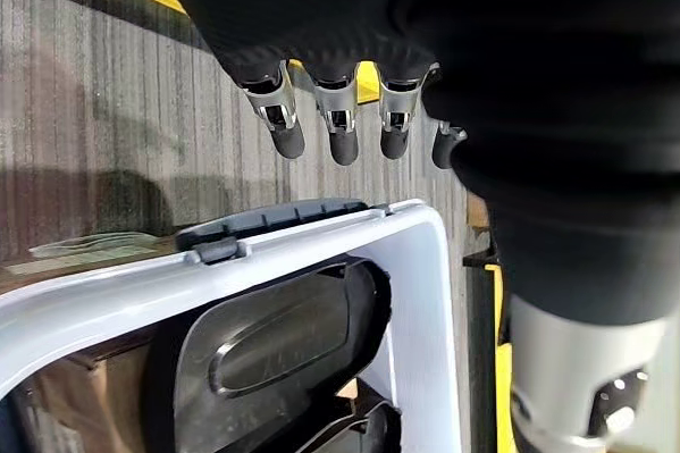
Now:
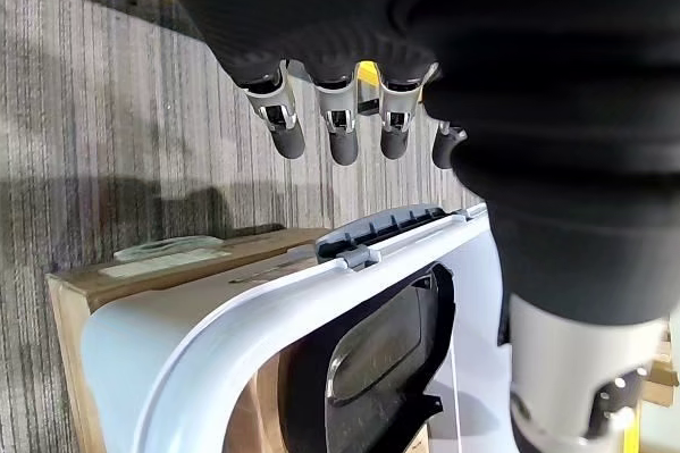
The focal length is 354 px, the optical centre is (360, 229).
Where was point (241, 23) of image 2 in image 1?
on the gripper
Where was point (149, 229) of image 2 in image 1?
[72, 225]
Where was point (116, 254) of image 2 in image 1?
[32, 250]
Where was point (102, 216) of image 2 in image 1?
[18, 209]
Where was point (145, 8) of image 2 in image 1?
out of view
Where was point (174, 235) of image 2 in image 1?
[101, 231]
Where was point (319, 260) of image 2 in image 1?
[172, 253]
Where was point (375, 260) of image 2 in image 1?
[242, 254]
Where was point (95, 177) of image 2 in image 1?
[11, 167]
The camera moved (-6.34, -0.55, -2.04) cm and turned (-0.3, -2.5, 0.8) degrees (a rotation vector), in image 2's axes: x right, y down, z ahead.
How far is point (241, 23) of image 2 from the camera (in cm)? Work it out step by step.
Same point in image 1: it moves with the camera, so can't triangulate
Estimated depth ≈ 7.3 cm
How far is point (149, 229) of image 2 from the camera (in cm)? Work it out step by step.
Same point in image 1: (72, 225)
Lens distortion: small
With the camera's turn undone = (72, 225) rotated by (0.3, 2.5, -0.8) degrees = (97, 227)
Disparity in x = 97 - 149 = -52 px
Pixels from centre = 97 - 360 = -263 px
Depth = (focal length × move right - pixels from centre × move ahead) / disparity = (354 × (-6.34) - (-263) × (-2.04)) / (-52) = (-2244.36 - 536.52) / (-52) = -2780.88 / (-52) = 53.5 cm
